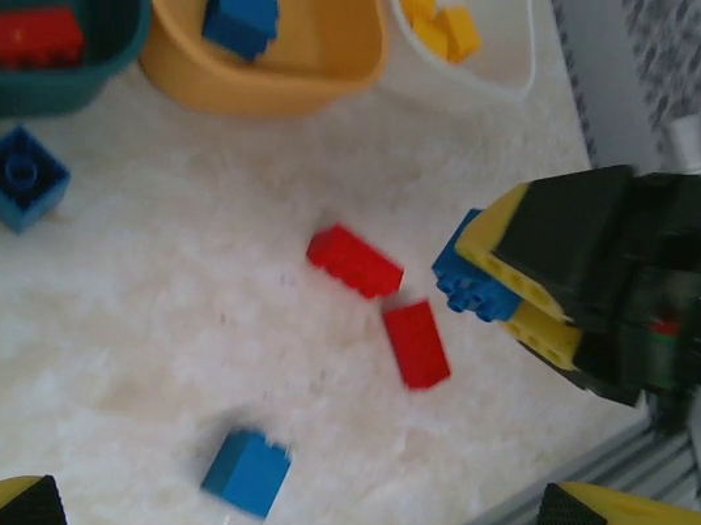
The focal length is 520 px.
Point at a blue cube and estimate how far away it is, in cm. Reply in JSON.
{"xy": [18, 182], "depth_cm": 24.0}
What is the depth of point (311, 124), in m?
0.38
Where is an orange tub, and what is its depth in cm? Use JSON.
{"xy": [326, 55], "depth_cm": 38.5}
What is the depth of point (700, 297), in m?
0.15
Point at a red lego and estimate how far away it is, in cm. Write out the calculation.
Pixel: (338, 251)
Opposite edges: (314, 236), (398, 289)
Size in pixels = sqrt((398 - 314)^2 + (289 - 236)^2) = 99 px
Real size ≈ 7.0 cm
Distance from the camera = focal length * real size / size in pixels = 520 * 7.0 / 99 = 36.8 cm
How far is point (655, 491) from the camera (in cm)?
56.7
